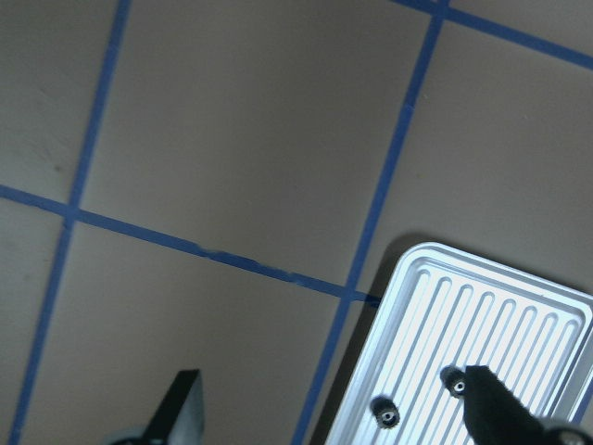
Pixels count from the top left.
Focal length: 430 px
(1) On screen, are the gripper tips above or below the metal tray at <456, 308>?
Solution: below
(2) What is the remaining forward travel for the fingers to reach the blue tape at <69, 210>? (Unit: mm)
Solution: about 198 millimeters
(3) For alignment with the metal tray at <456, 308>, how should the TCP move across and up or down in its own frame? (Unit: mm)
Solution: right 123 millimeters / down 38 millimeters
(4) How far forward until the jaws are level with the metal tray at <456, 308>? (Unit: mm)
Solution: about 212 millimeters
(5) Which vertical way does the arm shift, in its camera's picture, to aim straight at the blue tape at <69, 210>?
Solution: up
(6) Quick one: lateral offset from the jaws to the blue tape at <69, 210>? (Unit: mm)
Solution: left 203 millimeters
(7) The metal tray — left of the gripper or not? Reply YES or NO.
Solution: NO
